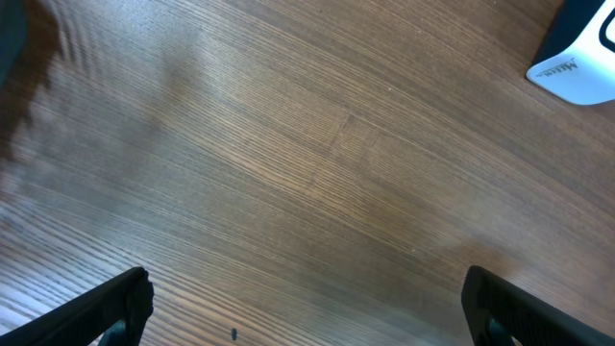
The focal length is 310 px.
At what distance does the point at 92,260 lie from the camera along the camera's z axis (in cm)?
29.7

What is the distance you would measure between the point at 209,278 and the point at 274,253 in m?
0.069

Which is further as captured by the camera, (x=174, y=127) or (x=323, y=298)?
(x=323, y=298)

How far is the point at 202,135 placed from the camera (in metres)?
0.301

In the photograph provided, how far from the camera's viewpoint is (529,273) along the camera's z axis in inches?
14.24

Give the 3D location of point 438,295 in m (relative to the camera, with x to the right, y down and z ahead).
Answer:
(0.146, 0.137, 0.348)

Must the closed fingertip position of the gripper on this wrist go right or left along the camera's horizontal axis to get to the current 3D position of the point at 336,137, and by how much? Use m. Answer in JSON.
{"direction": "right", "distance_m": 0.030}

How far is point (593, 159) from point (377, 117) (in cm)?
26.9

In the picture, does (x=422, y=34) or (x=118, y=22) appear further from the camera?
(x=422, y=34)

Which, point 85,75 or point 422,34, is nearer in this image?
point 85,75

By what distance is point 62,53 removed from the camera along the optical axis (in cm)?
27.9

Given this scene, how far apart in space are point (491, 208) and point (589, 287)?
6.69 inches

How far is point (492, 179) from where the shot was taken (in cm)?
34.6

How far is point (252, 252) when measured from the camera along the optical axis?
1.038 ft

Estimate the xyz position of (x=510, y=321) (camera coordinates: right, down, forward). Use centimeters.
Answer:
(4.9, 3.5, 7.4)

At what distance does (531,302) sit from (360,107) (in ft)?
0.879

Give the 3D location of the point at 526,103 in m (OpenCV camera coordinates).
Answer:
(0.243, -0.078, 0.344)

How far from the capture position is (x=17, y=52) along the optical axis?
0.900 ft

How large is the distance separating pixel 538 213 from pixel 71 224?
0.494m

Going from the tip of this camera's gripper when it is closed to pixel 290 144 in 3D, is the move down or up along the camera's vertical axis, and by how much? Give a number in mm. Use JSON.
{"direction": "up", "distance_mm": 63}

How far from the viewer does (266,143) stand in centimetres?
31.0

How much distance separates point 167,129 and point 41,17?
5.62 inches

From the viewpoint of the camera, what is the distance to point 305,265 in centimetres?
32.5

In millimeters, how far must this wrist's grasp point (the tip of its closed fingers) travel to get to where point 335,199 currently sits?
230

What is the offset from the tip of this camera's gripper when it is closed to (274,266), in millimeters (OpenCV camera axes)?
(-34, 62, 225)
